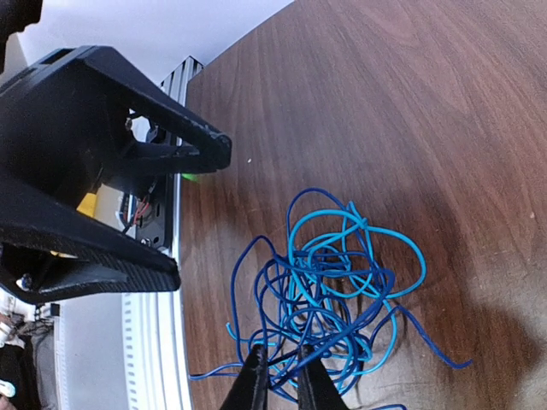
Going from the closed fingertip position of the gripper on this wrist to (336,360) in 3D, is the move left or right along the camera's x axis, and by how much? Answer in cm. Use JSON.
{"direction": "right", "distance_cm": 3.3}

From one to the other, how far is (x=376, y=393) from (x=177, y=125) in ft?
0.563

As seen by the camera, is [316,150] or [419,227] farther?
[316,150]

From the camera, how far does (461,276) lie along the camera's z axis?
130mm

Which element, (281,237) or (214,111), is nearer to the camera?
(281,237)

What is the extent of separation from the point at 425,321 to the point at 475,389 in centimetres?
5.0

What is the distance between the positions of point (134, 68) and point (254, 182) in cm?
15.0

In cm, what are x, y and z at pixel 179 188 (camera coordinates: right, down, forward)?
(-10.9, -1.6, 31.0)

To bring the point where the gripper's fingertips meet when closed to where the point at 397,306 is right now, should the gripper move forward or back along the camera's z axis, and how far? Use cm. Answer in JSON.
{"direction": "forward", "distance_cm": 5.4}

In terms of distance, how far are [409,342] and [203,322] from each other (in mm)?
167

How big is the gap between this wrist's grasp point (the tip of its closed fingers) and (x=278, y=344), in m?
0.095

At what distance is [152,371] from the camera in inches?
9.91

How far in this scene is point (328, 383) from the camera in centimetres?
6.6

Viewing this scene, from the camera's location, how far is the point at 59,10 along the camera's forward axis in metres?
0.278

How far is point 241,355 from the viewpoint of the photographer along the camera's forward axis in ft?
0.642

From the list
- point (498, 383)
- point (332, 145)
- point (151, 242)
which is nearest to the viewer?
point (498, 383)

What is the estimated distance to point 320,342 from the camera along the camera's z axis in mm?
155

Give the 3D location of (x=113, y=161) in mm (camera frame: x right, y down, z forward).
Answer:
(-83, -21, 129)

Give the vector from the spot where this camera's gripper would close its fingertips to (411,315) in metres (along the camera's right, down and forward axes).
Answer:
(0.071, 0.007, 0.047)

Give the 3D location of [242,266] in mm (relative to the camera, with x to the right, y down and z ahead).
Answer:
(-28, 49, 223)

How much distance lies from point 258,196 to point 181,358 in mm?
167

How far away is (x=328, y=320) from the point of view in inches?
6.26

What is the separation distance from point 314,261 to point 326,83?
0.482 ft

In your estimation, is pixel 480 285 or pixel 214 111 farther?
pixel 214 111

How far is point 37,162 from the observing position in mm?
86

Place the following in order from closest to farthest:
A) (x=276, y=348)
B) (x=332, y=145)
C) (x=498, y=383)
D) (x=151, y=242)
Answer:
(x=498, y=383)
(x=276, y=348)
(x=332, y=145)
(x=151, y=242)

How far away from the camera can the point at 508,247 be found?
4.64 inches
